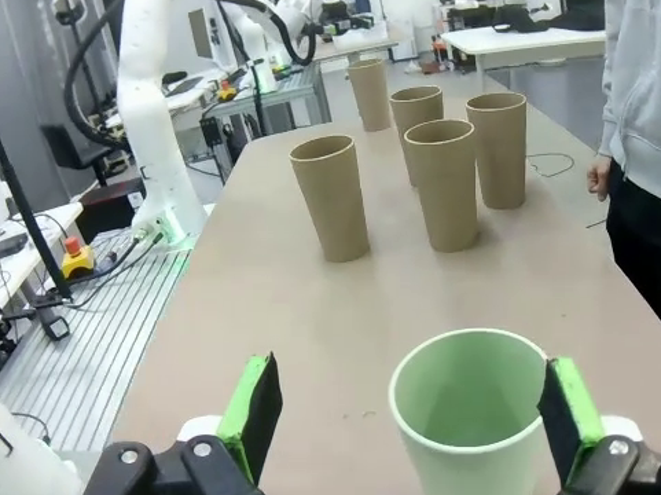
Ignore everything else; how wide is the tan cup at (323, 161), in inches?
2.8 inches
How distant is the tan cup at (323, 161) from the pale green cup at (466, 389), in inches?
I'd say 14.8 inches.
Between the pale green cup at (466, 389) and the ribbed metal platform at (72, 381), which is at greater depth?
That's the ribbed metal platform.
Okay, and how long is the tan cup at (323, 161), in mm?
Around 176 millimeters long.
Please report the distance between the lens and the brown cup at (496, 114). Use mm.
Estimated at 650 millimeters.
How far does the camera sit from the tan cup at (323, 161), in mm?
Depth: 604 millimeters.
